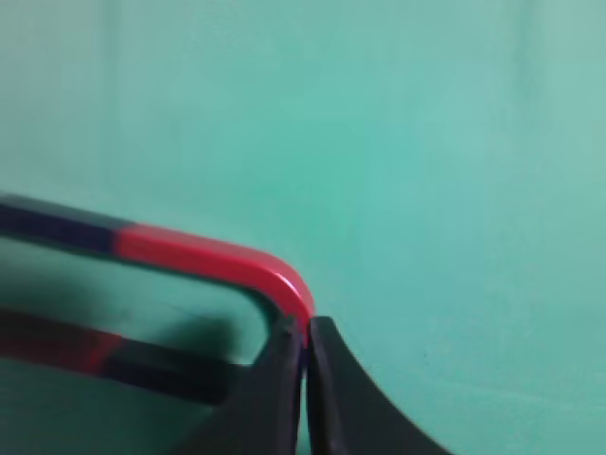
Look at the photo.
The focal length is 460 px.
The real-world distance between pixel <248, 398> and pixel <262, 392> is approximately 0.1 inches.
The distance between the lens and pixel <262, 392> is 3.1 inches.
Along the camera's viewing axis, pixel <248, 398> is 3.1 inches out.
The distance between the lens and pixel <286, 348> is 3.7 inches.
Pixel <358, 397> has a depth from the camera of 3.1 inches.
